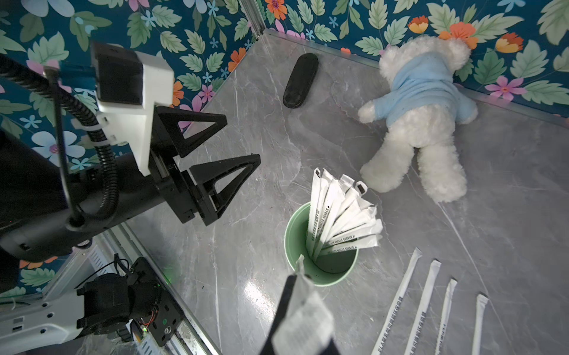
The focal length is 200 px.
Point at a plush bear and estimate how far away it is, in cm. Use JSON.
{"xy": [423, 105], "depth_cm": 33.5}
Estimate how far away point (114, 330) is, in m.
0.384
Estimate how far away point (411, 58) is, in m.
0.366
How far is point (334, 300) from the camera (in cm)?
37.8
